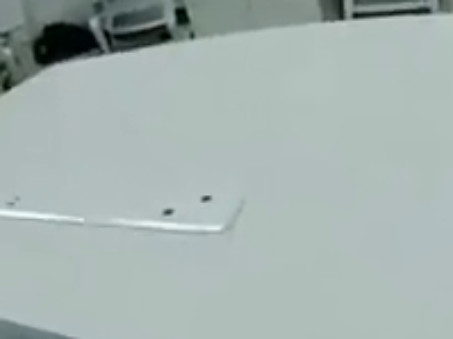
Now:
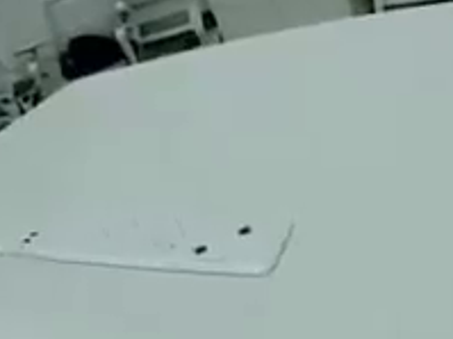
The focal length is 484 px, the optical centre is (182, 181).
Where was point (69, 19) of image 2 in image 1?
[45, 6]
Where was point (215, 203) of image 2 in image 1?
[181, 177]
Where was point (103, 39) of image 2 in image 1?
[77, 28]
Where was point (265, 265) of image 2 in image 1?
[222, 224]
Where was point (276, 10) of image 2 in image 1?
[248, 10]
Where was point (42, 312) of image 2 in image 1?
[28, 262]
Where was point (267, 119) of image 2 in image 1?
[231, 109]
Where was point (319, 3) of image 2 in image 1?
[291, 7]
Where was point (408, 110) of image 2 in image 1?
[356, 107]
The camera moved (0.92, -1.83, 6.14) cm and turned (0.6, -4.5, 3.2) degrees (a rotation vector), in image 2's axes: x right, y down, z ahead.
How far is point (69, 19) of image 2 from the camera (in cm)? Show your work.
Same point in image 1: (45, 6)
Lens distortion: too large to triangulate
Depth by eye: about 281.9 cm
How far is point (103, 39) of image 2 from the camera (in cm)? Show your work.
Same point in image 1: (77, 28)
Lens distortion: too large to triangulate
Depth by eye: about 256.8 cm
